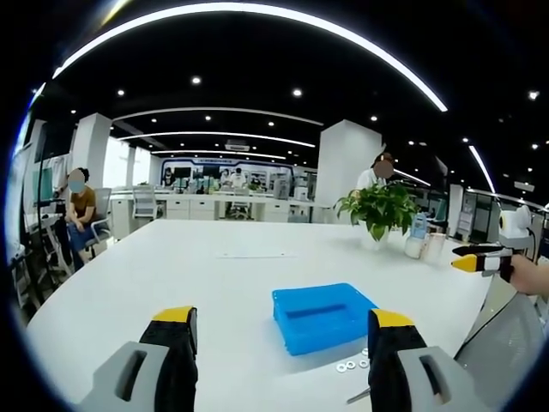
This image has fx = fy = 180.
**From the camera, how far is the surface at [314, 165]?
a) 328 cm
b) 540 cm
c) 200 cm**
b)

**Is the surface at [403, 206] nearer to the camera than the surface at [188, 228], or the other way round?
a) the surface at [403, 206]
b) the surface at [188, 228]**
a)

**Give me the range from the camera to the surface at [273, 372].
a) 18 cm
b) 9 cm
c) 13 cm**
a)

**does the surface at [145, 140] sit further than 180 cm away from the lens
a) Yes
b) No**
a)

